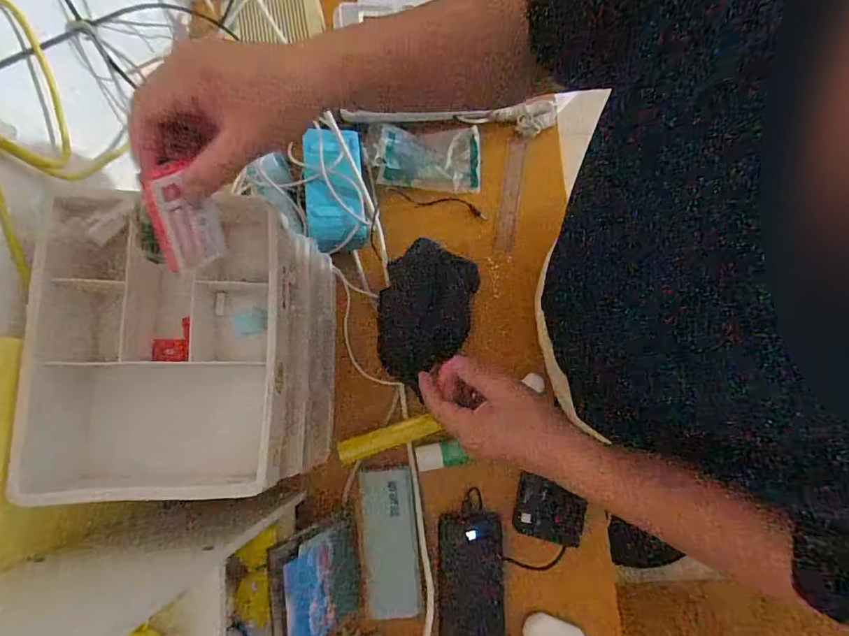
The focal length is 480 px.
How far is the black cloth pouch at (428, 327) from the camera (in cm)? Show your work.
Opposite edges: (419, 237), (419, 398)
True size ≈ 19.6 cm
Size in pixels = 398 - 237 = 161 px
Depth = focal length · true size / size in pixels = 480 · 19.6 / 161 = 58.4 cm
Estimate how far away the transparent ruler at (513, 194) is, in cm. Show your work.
Opposite edges: (519, 136), (501, 252)
True size ≈ 15.2 cm
Size in pixels = √((519 - 501)² + (252 - 136)²) = 117 px
Depth = focal length · true size / size in pixels = 480 · 15.2 / 117 = 62.4 cm
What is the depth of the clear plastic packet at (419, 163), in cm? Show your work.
Opposite edges: (369, 159), (481, 162)
True size ≈ 14.3 cm
Size in pixels = √((481 - 369)² + (162 - 159)²) = 112 px
Depth = focal length · true size / size in pixels = 480 · 14.3 / 112 = 61.3 cm
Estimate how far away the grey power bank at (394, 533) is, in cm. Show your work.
Opposite edges: (382, 469), (396, 619)
True size ≈ 16.9 cm
Size in pixels = √((396 - 382)² + (619 - 469)²) = 151 px
Depth = focal length · true size / size in pixels = 480 · 16.9 / 151 = 53.7 cm
